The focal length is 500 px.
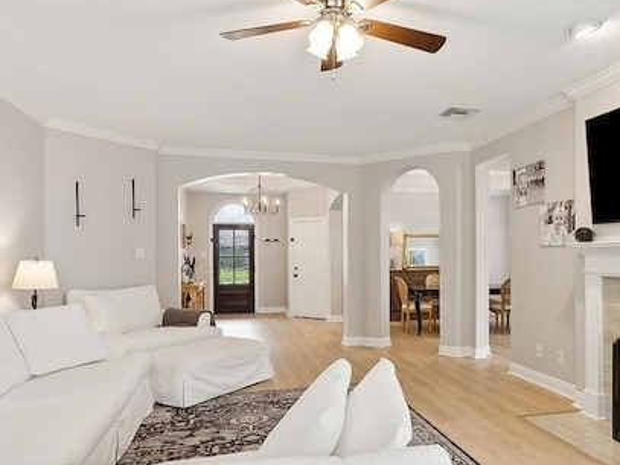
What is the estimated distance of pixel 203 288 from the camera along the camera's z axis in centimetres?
1029

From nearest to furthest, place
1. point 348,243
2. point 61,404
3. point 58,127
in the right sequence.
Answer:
point 61,404 → point 58,127 → point 348,243

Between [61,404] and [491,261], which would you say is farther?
[491,261]

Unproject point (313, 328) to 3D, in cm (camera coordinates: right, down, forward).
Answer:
(8, 165, 862)

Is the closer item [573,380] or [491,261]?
[573,380]

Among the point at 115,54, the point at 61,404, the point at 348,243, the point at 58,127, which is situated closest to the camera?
the point at 61,404

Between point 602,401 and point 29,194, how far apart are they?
5.25 metres

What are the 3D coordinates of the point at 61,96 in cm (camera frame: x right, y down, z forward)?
(-210, -116, 454)

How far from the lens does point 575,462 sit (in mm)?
2928

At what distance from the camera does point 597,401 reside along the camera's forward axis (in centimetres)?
361

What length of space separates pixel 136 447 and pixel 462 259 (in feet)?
13.7

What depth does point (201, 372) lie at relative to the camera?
444cm

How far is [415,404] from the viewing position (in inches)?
166

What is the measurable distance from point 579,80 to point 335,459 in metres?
3.69

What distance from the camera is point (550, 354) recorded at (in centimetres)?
449

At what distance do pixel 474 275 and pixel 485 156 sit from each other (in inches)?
57.3

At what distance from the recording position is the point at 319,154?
6.83 m

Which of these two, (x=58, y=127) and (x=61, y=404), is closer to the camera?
(x=61, y=404)

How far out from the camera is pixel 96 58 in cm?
363

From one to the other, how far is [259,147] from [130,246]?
193cm

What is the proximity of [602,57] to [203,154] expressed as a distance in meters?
4.73

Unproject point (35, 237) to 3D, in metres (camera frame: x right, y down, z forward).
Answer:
(-2.59, 0.04, 5.10)

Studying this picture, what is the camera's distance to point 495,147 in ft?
18.0
